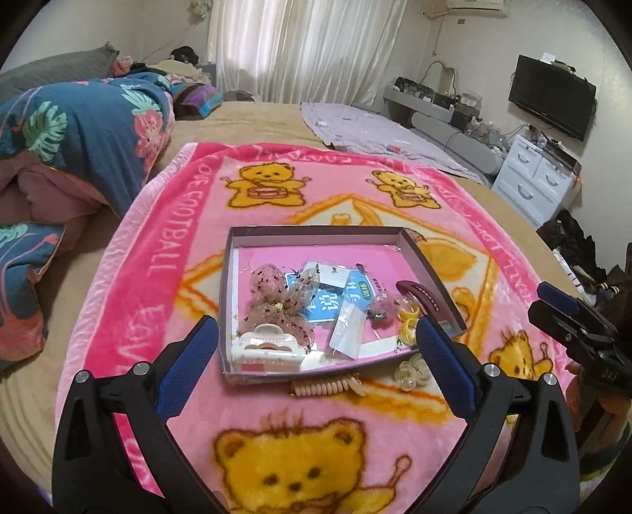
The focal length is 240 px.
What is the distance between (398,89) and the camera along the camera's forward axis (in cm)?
235.8

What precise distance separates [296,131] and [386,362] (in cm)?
93.3

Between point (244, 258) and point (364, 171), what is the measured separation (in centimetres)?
47.5

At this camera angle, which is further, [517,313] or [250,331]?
[517,313]

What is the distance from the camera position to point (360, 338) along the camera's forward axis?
0.277 metres

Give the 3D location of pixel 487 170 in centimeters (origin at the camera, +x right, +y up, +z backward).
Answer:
(131.3, 62.0, -144.4)

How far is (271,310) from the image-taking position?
0.268 metres

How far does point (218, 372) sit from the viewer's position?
0.748 ft

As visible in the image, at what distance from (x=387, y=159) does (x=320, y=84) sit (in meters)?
2.188

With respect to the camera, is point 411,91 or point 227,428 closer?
point 227,428

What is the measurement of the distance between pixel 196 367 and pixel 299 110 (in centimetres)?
153.8

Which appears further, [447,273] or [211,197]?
[211,197]

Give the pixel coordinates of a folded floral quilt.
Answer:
[79, 135]

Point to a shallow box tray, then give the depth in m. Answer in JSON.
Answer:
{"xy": [316, 233], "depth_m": 0.397}

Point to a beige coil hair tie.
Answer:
[324, 390]

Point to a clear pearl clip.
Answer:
(411, 370)

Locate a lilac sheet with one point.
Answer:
[375,131]

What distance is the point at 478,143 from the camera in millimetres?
1501

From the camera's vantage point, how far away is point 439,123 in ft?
6.024

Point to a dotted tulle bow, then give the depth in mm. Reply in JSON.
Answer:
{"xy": [277, 301], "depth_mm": 283}

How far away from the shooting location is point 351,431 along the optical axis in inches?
7.73

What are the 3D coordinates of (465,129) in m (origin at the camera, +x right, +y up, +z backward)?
(1.428, 1.155, -1.771)

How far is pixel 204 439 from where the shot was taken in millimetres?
166
